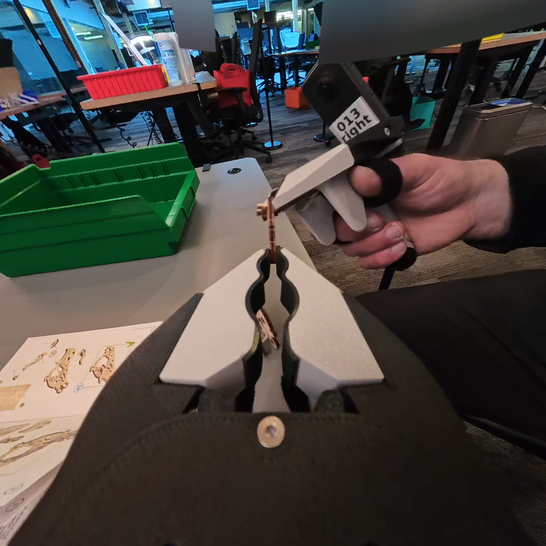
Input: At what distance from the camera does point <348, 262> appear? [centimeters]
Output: 125.3 centimeters.
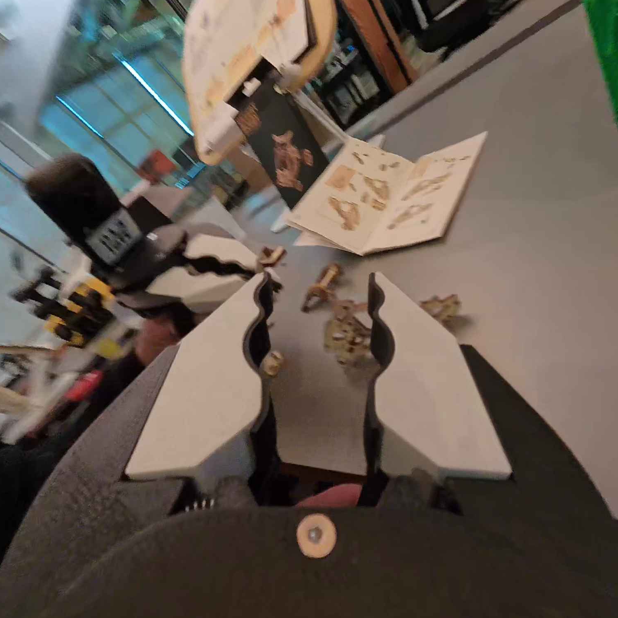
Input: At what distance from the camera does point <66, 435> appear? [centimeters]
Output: 39.2 centimeters.
